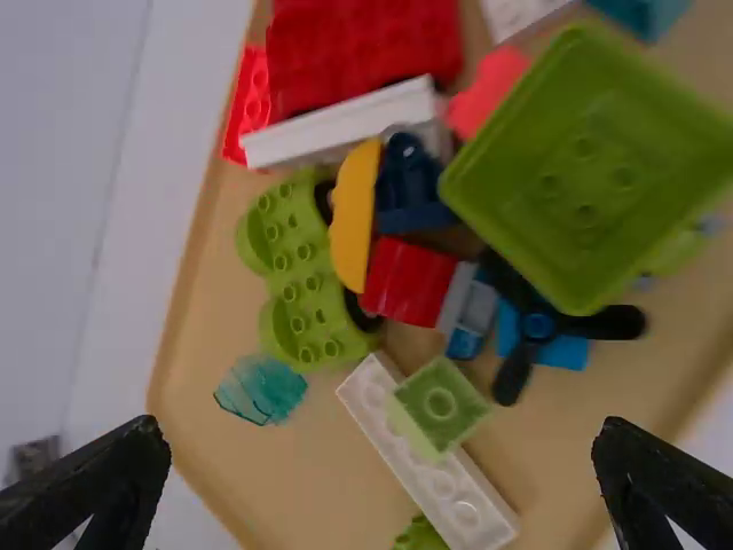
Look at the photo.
quick check: the surface at <96, 59> or the white brick @ <472, 511> closer to cam?
=> The closer one is the white brick @ <472, 511>.
quick check: the surface at <392, 371> or the surface at <630, 139> closer to cam?
=> The closer one is the surface at <630, 139>.
quick check: the surface at <714, 40> or the surface at <63, 319> closer to cam?
=> The closer one is the surface at <714, 40>.
quick check: the surface at <242, 173> or the surface at <517, 23> closer to cam?
=> The closer one is the surface at <517, 23>.
distance from the white brick @ <472, 511> to the surface at <63, 319>?
=> About 0.367 m apart.
